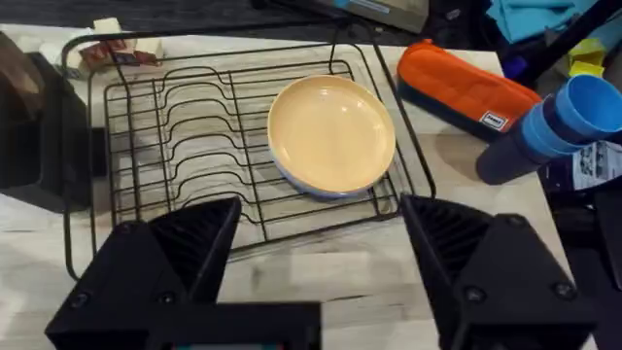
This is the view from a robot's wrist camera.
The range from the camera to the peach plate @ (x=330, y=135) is 19.5 inches.
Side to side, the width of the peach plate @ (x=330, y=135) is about 6.9 inches.
